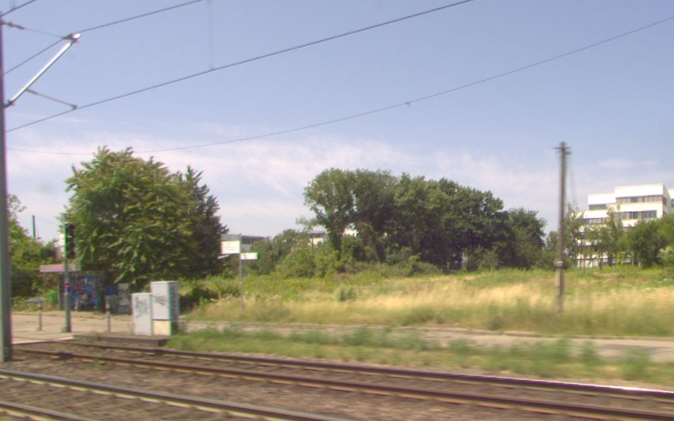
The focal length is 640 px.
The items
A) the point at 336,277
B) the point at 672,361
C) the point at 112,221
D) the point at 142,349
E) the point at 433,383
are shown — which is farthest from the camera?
the point at 336,277

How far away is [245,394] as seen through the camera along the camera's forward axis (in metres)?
9.55

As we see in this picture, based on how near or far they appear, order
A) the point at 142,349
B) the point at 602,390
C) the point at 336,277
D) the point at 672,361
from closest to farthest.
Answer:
the point at 602,390 < the point at 672,361 < the point at 142,349 < the point at 336,277

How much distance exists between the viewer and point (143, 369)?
42.1ft

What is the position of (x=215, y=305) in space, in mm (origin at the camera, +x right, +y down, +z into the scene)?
(-5403, 4157, 29877)

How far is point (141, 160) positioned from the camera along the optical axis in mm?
35676

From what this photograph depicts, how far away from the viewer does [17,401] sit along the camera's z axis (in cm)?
906

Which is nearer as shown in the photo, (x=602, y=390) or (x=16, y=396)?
(x=602, y=390)

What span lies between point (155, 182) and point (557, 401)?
2873 centimetres

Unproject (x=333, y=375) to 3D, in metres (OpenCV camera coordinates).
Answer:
(-0.07, 2.89, 11.52)

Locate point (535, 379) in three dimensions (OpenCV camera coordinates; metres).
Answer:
(3.26, 2.66, 9.95)

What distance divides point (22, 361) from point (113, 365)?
7.11 ft

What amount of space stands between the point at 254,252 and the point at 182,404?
18370 mm

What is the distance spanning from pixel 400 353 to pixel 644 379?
4.92m

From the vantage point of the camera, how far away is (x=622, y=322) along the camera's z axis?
54.7 ft

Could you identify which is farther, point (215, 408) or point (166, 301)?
point (166, 301)

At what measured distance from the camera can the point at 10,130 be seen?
51.5 ft

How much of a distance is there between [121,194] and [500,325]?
22.2 metres

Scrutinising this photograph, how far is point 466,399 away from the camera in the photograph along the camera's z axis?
8.39 meters

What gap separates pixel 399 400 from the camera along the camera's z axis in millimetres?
8807

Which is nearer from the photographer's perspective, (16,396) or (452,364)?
(16,396)

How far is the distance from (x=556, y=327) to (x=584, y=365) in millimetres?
7504

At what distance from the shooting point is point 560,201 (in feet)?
64.3
